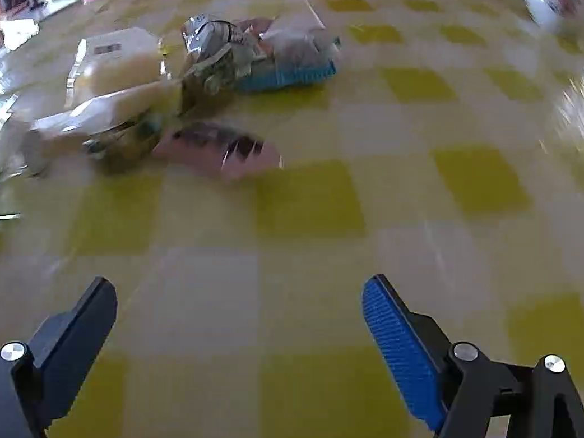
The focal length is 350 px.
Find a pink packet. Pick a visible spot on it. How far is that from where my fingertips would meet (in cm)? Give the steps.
Where the fingertips would meet: pixel (243, 283), depth ≈ 12.9 cm
Pink packet: pixel (221, 152), depth ≈ 19.5 cm
Ahead = object depth - fingertip depth = 19.5 - 12.9 = 6.6 cm
Right of the fingertips ≈ -1.2 cm
Down from the fingertips ≈ -5.7 cm
Distance = √(ahead² + right² + down²) = √(6.6² + (-1.2)² + (-5.7)²) = 8.8 cm
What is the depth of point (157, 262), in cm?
17.0
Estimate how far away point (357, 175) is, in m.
0.191
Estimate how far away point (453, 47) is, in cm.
29.3
